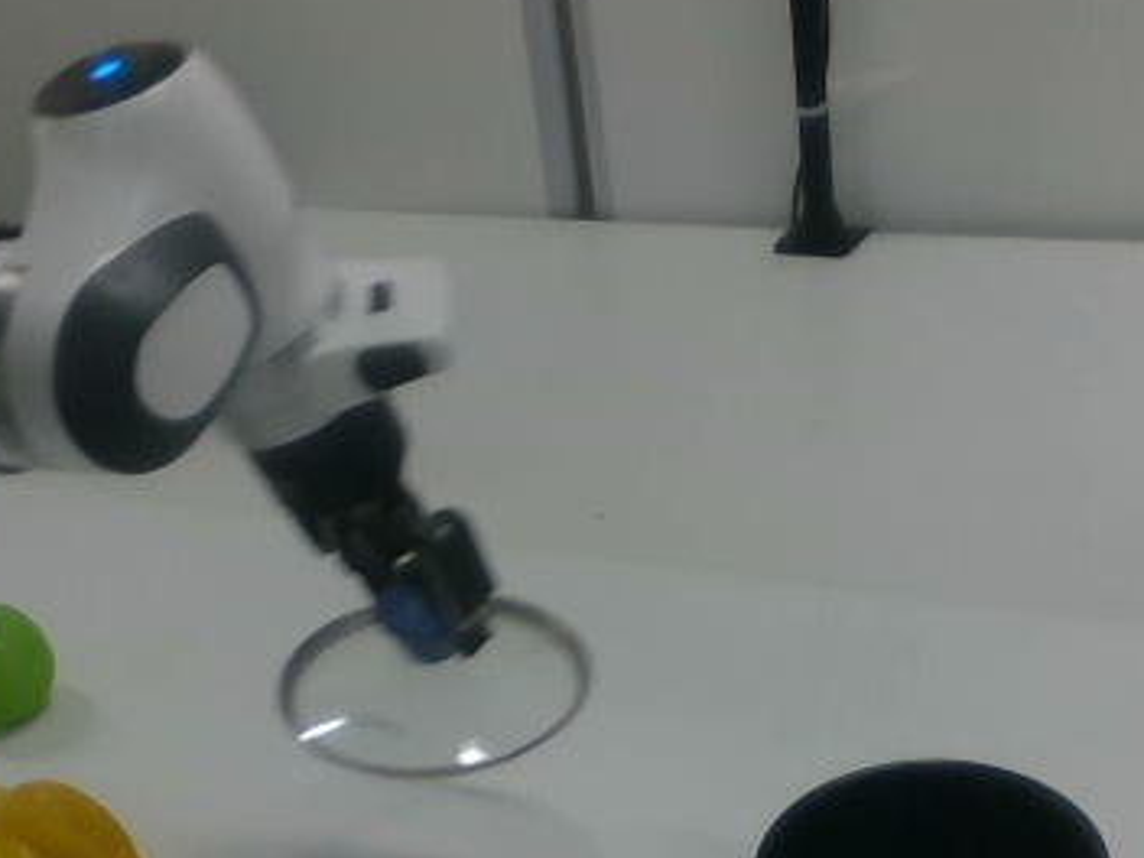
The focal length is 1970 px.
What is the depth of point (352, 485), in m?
0.940
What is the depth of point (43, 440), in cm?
79.6
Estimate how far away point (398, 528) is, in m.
0.960
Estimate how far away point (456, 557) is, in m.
0.959
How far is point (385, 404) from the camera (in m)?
0.945
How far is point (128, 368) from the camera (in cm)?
78.0
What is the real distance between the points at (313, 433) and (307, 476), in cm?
2.1
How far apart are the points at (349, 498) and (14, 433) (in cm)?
18.8
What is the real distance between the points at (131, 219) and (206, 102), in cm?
6.2
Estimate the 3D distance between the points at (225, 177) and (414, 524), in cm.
20.3
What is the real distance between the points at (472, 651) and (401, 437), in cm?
13.3
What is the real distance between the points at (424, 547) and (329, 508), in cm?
4.9
